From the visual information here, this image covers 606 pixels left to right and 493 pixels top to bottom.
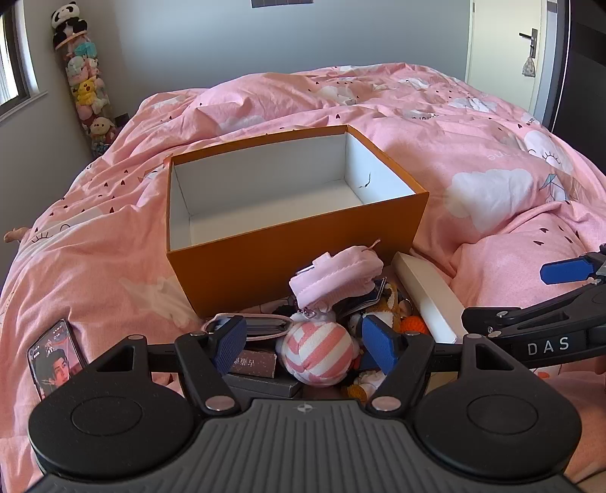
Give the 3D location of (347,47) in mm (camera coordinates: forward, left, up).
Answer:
(1718, -328, 1567)

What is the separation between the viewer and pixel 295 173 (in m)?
0.474

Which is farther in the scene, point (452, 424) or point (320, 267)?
point (320, 267)

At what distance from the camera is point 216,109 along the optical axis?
2.238ft

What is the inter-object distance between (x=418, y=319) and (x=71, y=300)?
36.8 centimetres

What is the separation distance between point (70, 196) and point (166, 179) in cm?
25.9

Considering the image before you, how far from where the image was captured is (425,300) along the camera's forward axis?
27.4cm

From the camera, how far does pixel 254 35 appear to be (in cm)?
154.0

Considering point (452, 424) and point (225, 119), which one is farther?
point (225, 119)

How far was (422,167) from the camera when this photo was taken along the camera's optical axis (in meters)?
0.422

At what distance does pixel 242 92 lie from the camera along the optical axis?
0.685 metres

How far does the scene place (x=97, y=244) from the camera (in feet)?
1.044

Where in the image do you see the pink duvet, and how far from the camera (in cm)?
(473, 162), 38.6 cm

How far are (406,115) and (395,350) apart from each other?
79.6cm

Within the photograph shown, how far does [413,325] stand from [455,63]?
2.732 meters

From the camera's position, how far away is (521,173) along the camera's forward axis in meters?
0.329

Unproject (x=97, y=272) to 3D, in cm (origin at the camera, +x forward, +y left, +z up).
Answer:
(26.7, 24.1, -2.2)

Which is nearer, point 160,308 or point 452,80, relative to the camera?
point 160,308
